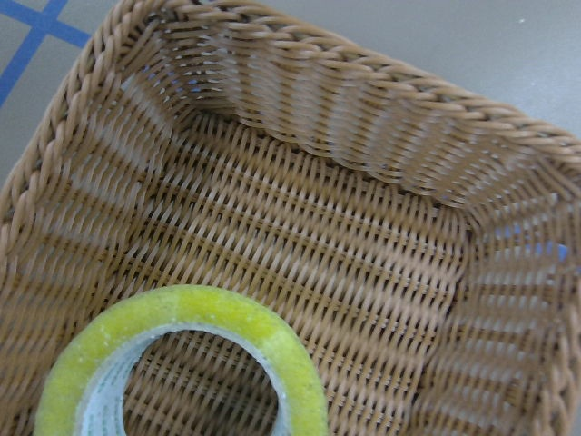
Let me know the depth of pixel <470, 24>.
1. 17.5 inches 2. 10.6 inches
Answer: 2
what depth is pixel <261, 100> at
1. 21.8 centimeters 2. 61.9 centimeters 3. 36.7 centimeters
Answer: 1
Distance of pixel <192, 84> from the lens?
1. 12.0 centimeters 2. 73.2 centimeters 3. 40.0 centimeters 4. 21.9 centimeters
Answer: 4
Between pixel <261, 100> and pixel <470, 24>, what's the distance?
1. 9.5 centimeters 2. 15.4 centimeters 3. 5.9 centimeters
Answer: 2
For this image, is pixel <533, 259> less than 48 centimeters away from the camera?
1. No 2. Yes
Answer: 2
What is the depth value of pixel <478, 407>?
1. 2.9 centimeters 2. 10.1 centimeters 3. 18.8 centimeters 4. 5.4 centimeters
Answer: 3
